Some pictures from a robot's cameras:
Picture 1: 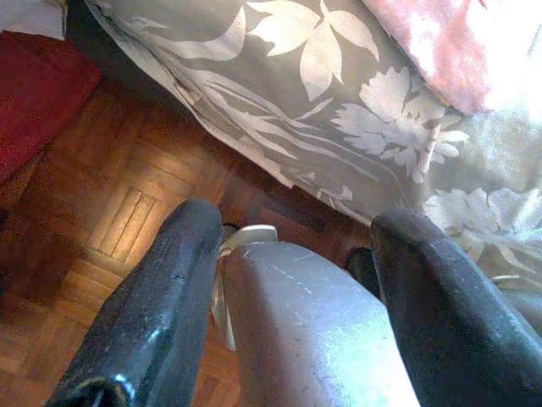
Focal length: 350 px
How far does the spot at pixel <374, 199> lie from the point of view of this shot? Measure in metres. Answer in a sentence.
The distance from the camera to the spot at pixel <374, 199> is 0.402 meters.

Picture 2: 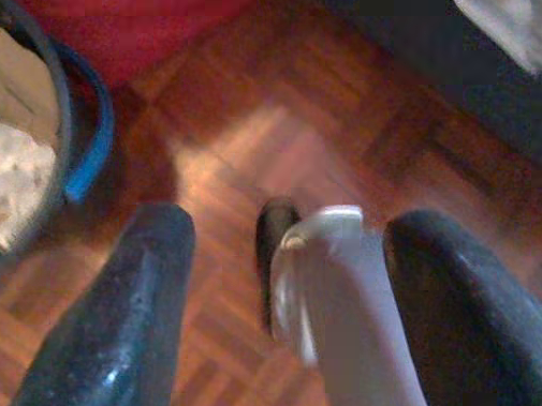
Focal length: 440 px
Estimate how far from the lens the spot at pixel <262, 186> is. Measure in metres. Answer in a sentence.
The range from the camera to the spot at pixel <262, 186> is 0.637 meters.

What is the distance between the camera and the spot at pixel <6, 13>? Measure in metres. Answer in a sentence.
Relative to the camera, the spot at pixel <6, 13> sits at a depth of 0.385 meters.

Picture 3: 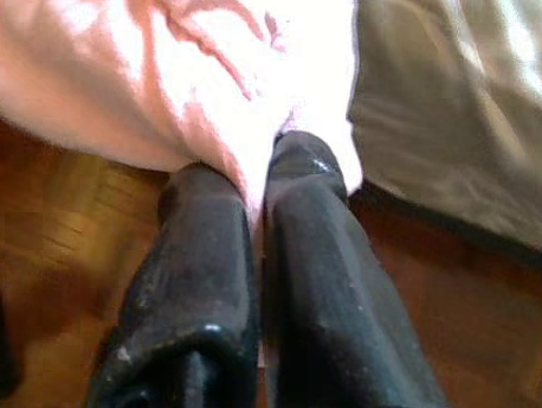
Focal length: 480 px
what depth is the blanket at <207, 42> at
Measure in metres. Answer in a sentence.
The blanket at <207, 42> lies at roughly 0.082 meters from the camera.

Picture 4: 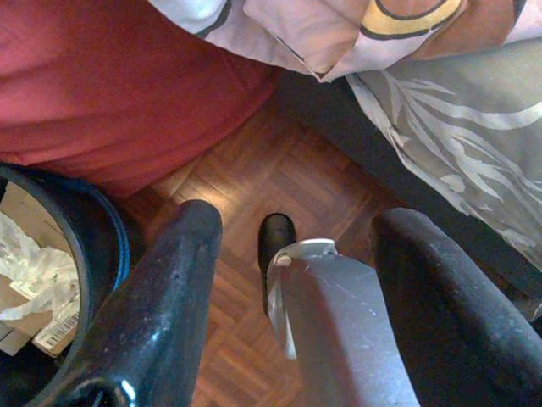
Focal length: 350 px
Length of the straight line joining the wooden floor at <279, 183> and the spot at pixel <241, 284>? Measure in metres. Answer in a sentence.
The wooden floor at <279, 183> and the spot at pixel <241, 284> sit about 0.203 meters from each other.

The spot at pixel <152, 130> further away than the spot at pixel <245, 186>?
nope

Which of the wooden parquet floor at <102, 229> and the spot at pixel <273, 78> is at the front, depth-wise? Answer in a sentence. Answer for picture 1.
Measured from the camera, the closer of the wooden parquet floor at <102, 229> and the spot at pixel <273, 78> is the spot at pixel <273, 78>.

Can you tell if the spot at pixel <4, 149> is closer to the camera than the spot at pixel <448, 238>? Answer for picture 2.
nope

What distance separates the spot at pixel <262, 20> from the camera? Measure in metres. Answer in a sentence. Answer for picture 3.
The spot at pixel <262, 20> lies at roughly 0.088 meters from the camera.

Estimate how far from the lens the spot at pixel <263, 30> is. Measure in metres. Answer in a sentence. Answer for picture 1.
From where the picture was taken, the spot at pixel <263, 30> is about 0.224 meters away.

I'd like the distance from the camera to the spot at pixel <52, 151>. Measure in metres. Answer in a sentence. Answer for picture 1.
The z-distance from the camera to the spot at pixel <52, 151> is 0.583 meters.

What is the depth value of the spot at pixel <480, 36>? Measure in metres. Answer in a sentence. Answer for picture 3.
Seen from the camera, the spot at pixel <480, 36> lies at a depth of 0.286 meters.

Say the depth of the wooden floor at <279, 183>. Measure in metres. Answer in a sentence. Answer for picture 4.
The depth of the wooden floor at <279, 183> is 0.641 meters.

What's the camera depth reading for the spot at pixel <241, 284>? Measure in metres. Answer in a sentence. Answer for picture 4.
The depth of the spot at pixel <241, 284> is 0.645 meters.

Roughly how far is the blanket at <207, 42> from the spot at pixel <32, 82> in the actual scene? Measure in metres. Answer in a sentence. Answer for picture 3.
The blanket at <207, 42> and the spot at pixel <32, 82> sit about 0.046 meters from each other.

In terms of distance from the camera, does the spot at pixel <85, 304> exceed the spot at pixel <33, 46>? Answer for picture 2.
nope

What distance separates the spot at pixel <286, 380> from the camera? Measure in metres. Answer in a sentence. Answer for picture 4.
Along the camera's viewing axis, the spot at pixel <286, 380> is 0.646 meters out.

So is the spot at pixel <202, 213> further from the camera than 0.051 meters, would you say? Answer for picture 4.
yep

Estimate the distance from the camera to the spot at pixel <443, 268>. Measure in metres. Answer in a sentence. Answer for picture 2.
From where the picture was taken, the spot at pixel <443, 268> is about 0.075 meters away.

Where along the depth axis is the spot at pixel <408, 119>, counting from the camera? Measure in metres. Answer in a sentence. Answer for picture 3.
The spot at pixel <408, 119> has a depth from the camera of 0.337 meters.

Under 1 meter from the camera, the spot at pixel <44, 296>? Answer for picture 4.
yep

